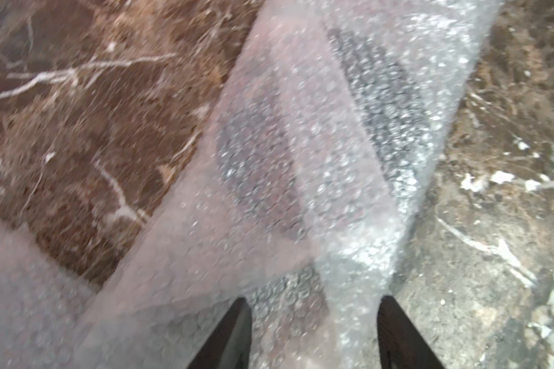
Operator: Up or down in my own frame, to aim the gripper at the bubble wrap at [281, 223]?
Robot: down
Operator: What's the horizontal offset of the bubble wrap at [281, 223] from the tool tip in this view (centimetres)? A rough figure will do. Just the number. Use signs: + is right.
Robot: -2
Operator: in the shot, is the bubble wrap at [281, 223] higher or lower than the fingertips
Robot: higher
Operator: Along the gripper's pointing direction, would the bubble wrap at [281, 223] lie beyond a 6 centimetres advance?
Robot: yes
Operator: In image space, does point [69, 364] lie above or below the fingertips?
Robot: below
